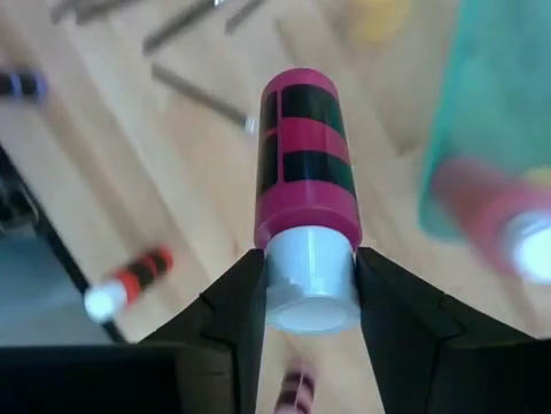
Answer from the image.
<question>the camera and the spot at pixel (233, 29) more than 7 in apart? True or false?</question>
<answer>True.</answer>
<question>Given 36 in, is the spot at pixel (69, 266) nearer the camera than that? True or false?</question>
<answer>True.</answer>
<question>Is the spot at pixel (412, 33) further away from the camera than the spot at pixel (501, 388)? True or false?</question>
<answer>True.</answer>
<question>From the camera, how far is the spot at pixel (489, 23)? Reply in plain English.</question>
<answer>Depth: 11.1 in.</answer>
<question>Quick one: depth of the spot at pixel (344, 155)? Reply in plain English.</question>
<answer>Approximately 5.1 in.</answer>
<question>The spot at pixel (501, 388) to the spot at pixel (412, 33), how far? Reply in plain English.</question>
<answer>roughly 12.2 in</answer>
<question>From where this photo was taken, how far away is the spot at pixel (311, 225)? Reply in plain English.</question>
<answer>The spot at pixel (311, 225) sits about 4.3 in away.</answer>
